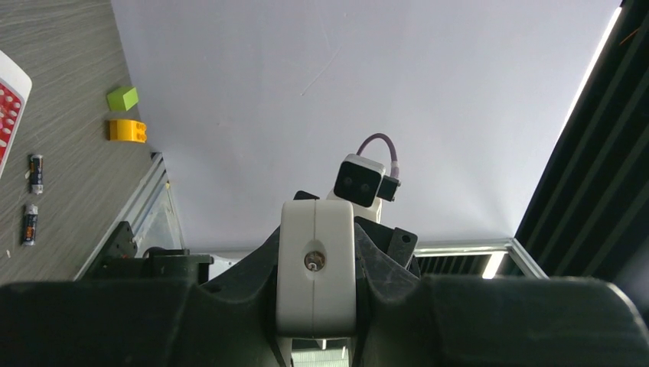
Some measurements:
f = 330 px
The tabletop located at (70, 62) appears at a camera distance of 41.8 centimeters.
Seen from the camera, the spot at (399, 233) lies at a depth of 28.9 centimeters.
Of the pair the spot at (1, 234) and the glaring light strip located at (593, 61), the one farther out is the glaring light strip located at (593, 61).
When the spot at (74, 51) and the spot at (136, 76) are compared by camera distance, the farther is the spot at (136, 76).
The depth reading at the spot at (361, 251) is 10.5 centimeters.
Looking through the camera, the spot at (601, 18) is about 64.0 centimeters away.
